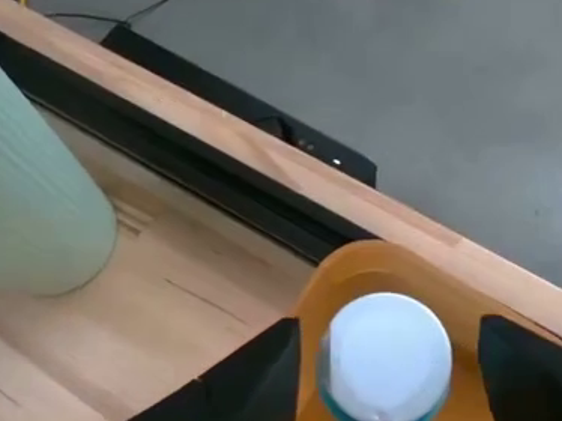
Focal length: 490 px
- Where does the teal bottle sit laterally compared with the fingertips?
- 0.2 inches to the left
